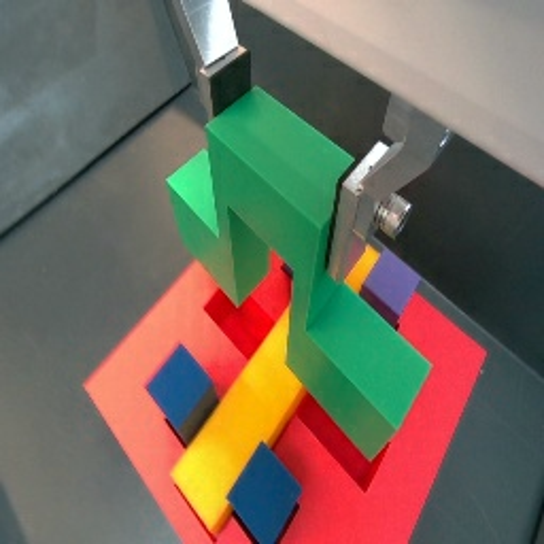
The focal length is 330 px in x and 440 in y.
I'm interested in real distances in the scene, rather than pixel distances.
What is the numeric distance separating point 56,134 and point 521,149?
474 mm

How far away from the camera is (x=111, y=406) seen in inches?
9.89

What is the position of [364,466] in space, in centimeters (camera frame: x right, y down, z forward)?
(8.4, 12.4, 28.0)

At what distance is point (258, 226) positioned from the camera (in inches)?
5.79

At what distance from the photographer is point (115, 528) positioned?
0.266 m

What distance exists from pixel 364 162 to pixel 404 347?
80 millimetres

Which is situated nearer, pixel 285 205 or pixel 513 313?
pixel 285 205

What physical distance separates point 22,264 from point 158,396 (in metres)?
0.275

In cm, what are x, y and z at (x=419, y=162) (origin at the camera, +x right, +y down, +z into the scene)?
(4.3, -2.3, 9.2)

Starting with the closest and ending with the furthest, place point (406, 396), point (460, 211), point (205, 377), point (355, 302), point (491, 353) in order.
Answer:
point (406, 396)
point (355, 302)
point (205, 377)
point (460, 211)
point (491, 353)

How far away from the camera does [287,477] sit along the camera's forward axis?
181 millimetres

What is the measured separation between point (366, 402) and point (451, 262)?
23.1 cm

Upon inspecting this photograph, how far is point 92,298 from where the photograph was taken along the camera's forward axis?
1.149 ft

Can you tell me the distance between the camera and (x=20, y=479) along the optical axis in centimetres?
28.1

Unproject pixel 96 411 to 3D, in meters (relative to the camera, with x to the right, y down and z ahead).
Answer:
(-0.156, 0.096, 0.303)

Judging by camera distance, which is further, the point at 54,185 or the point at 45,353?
the point at 54,185

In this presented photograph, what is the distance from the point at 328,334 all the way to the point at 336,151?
65 mm

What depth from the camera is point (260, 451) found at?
7.32 inches

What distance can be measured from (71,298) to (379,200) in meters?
0.347

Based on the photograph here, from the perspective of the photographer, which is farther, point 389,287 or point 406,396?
point 389,287

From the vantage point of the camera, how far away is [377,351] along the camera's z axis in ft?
0.514

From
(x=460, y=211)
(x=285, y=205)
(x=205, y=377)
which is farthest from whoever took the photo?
(x=460, y=211)

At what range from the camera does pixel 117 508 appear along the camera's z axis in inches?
10.67
